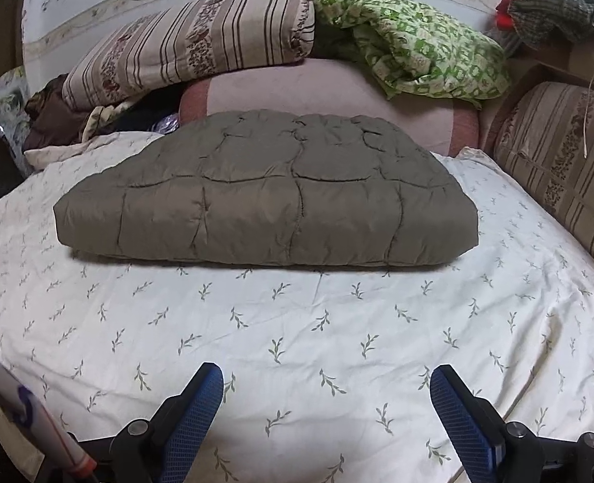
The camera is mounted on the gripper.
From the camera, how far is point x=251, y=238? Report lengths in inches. The camera is 11.3 in from point x=251, y=238.
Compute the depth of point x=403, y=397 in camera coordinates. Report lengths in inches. Looks like 7.6 in.
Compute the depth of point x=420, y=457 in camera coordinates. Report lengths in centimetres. Around 15.8 cm.
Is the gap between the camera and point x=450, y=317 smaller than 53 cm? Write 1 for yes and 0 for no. 1
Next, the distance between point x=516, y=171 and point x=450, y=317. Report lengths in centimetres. The distance is about 57.0 cm.
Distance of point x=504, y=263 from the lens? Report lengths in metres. It's roughly 0.321 m from the lens.
